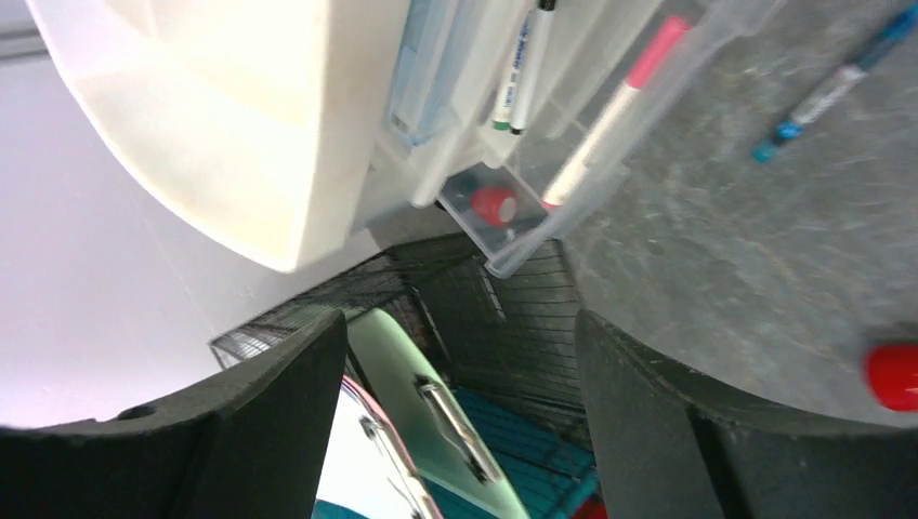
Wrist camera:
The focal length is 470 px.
<question>To guard the pink pen near (x=623, y=100) against a sideways collision with the blue pen near (x=849, y=75), on which side of the pink pen near (x=623, y=100) should a bumper go, left or right?</question>
<answer>right</answer>
<question>If a robot used the blue pen near (x=849, y=75)'s position as its estimate of where the pink pen near (x=623, y=100) is, which way would that estimate be off in the image, left or right?</question>
<answer>right</answer>
